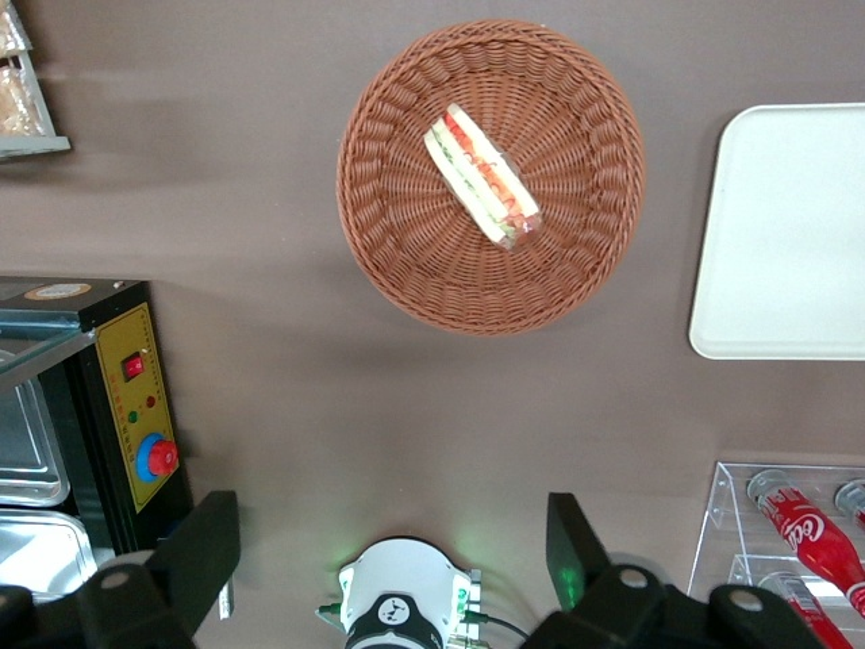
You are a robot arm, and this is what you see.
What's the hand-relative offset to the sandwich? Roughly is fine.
right 0.05 metres, up 0.14 metres, forward 0.32 metres

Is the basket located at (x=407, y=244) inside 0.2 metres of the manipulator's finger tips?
no

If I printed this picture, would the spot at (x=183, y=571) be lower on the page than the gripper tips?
yes

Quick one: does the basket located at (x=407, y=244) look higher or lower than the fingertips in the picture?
higher

